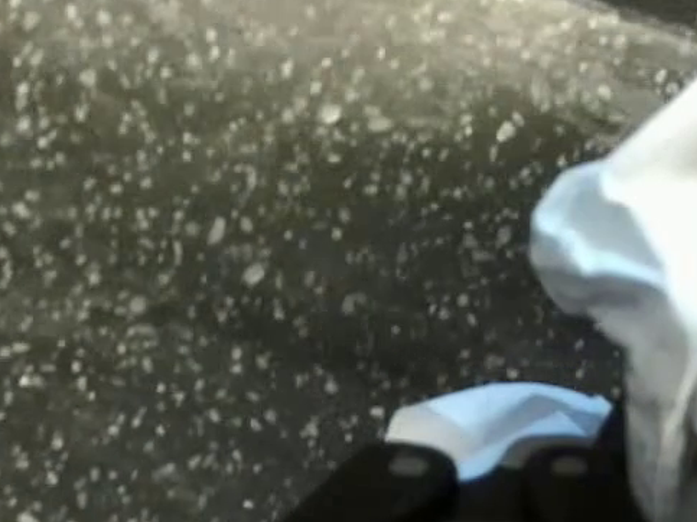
Does pixel x=482, y=93 fall at a range of less than 400 millimetres from the camera?
[A] No
[B] Yes
Answer: B
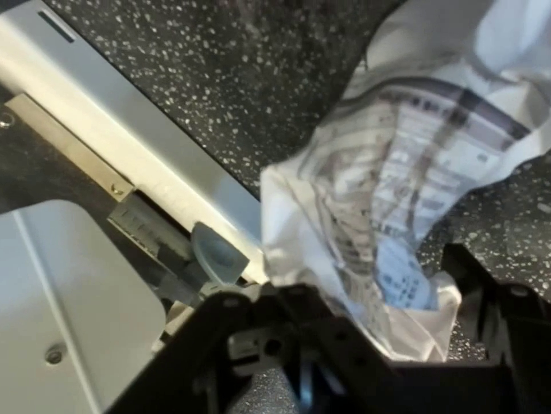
Does the white metal hole punch at x=124, y=155 fall at a range of less than 100 millimetres from the camera?
[A] No
[B] Yes
Answer: A
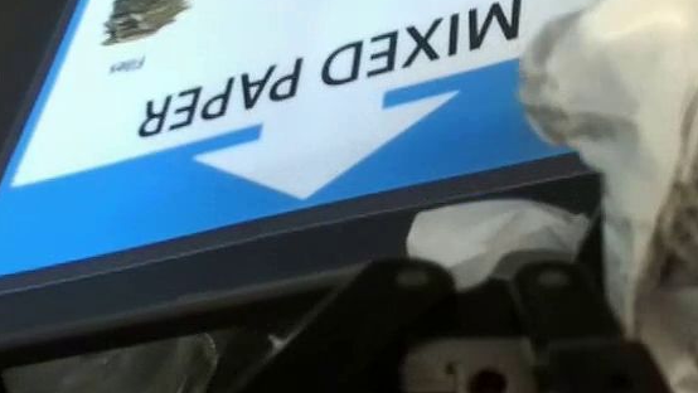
Does pixel x=425, y=127 fall at a range of less than 180 millimetres from the camera?
[A] Yes
[B] No
Answer: B
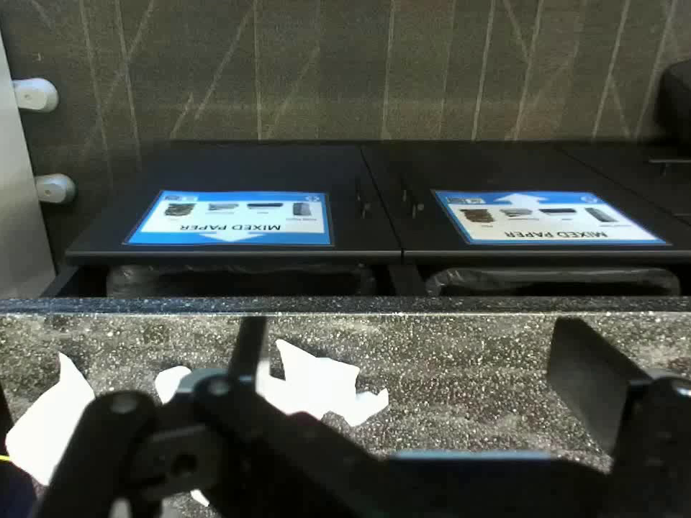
Does the bin at x=132, y=280 fall at a range of less than 400 millimetres from the camera?
[A] Yes
[B] No
Answer: B
